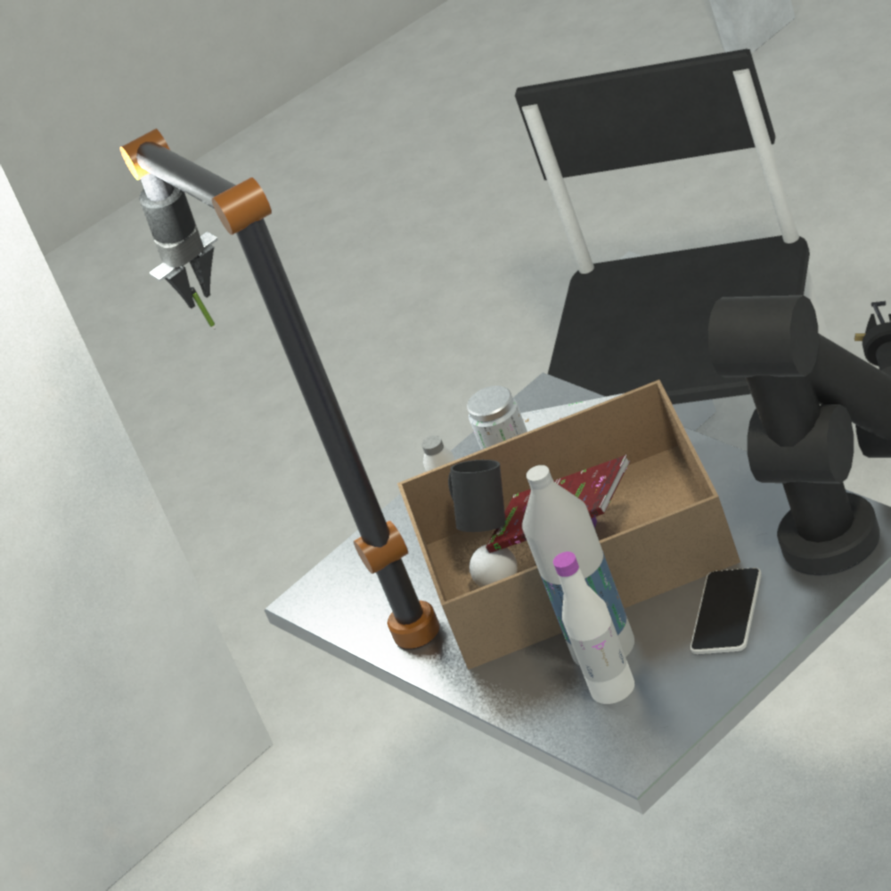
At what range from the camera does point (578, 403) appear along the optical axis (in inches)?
184.28

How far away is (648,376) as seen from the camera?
17.853ft

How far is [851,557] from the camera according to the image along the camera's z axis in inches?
167.56

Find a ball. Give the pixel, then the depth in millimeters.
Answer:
(492, 566), 4411 millimeters

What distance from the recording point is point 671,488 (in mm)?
4512

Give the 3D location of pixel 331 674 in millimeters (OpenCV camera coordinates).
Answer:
(-209, 418, 5823)

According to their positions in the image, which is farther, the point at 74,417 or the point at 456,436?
the point at 456,436

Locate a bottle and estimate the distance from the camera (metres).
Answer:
[592,634], 4.132 metres

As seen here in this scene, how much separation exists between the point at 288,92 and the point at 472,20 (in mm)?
470

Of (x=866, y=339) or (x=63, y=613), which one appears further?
(x=63, y=613)

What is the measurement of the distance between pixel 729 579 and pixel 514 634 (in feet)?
0.986

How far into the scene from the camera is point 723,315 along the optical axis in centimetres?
408.1

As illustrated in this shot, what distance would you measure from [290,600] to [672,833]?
97.1 centimetres

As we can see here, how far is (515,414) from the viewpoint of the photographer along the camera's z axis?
4.564 m

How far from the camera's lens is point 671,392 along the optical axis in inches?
212.18

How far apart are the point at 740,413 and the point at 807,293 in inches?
16.95

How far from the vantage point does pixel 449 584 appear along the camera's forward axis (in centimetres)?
449.9

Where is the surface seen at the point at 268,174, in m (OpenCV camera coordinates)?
(-0.404, -0.620, 7.286)

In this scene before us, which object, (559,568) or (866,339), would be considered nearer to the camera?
(559,568)
